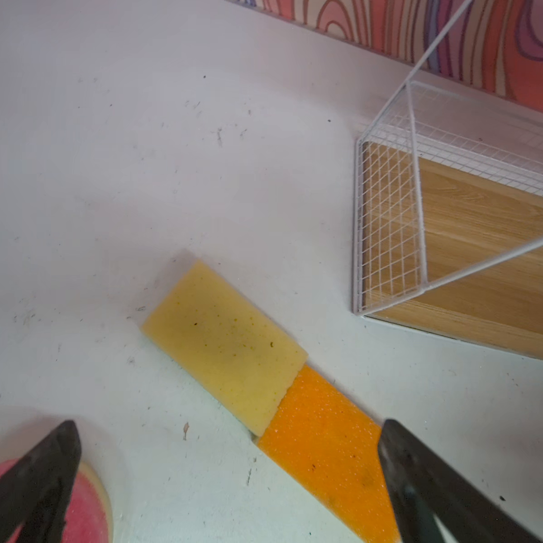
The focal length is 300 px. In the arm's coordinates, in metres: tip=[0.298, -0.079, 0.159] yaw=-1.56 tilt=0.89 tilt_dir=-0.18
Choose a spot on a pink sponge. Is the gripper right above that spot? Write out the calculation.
Pink sponge: at (87, 515)
Where the gripper would land: (182, 418)
Error right in the picture: about -0.053 m
Error up in the picture: about -0.044 m
Picture right, in the arm's axes = (cos(yaw), sin(yaw)) = (cos(-1.56), sin(-1.56)) = (0.011, -1.000)
Picture up, in the arm's axes = (-sin(yaw), cos(yaw)) = (1.000, 0.011)
Move = error right * picture right + error up * picture up = -0.053 * (0.011, -1.000) + (-0.044) * (1.000, 0.011) = (-0.045, 0.053) m
Goal = tip + move = (0.298, -0.079) + (-0.045, 0.053) = (0.253, -0.026) m
Distance to move = sqrt((-0.045)^2 + 0.053^2) = 0.070 m
Lined up (within 0.02 m)? 0.070 >= 0.02, so no
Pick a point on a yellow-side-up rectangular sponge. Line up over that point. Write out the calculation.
Yellow-side-up rectangular sponge: at (211, 331)
Where the gripper would land: (182, 418)
Error right in the picture: about 0.018 m
Error up in the picture: about 0.058 m
Picture right, in the arm's axes = (cos(yaw), sin(yaw)) = (cos(-1.56), sin(-1.56)) = (0.011, -1.000)
Picture up, in the arm's axes = (-sin(yaw), cos(yaw)) = (1.000, 0.011)
Move = error right * picture right + error up * picture up = 0.018 * (0.011, -1.000) + 0.058 * (1.000, 0.011) = (0.058, -0.017) m
Goal = tip + move = (0.298, -0.079) + (0.058, -0.017) = (0.356, -0.096) m
Distance to move = sqrt(0.058^2 + (-0.017)^2) = 0.060 m
Lined up before the move (within 0.02 m)? 0.060 >= 0.02, so no
